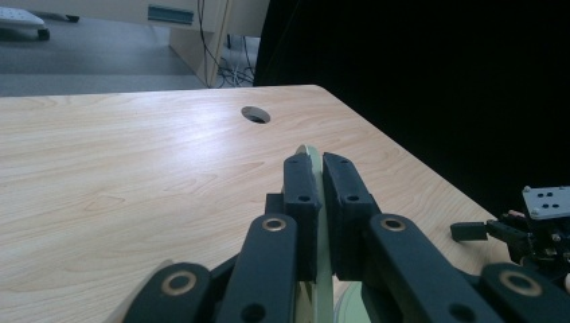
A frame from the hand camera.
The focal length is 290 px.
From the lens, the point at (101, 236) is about 9.4 inches away.
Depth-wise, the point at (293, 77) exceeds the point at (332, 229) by 56.6 inches.
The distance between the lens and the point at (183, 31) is 70.3 inches.
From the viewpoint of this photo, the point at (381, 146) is 21.4 inches away.
